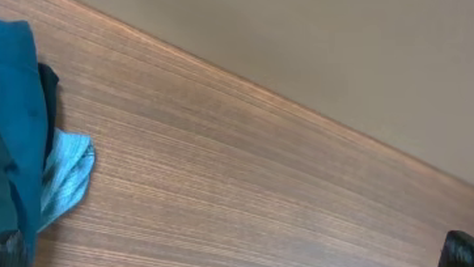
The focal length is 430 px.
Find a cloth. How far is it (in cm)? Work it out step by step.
Pixel: (72, 155)
Edges: (54, 220), (77, 135)
Apparent size = sqrt((77 - 54)^2 + (220 - 135)^2) = 88 px
Real size: about 7.4 cm
Distance from the camera = focal length * real size / apparent size = 430 * 7.4 / 88 = 36.2 cm
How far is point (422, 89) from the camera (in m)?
0.502
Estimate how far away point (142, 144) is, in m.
0.445
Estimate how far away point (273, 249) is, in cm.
47.4
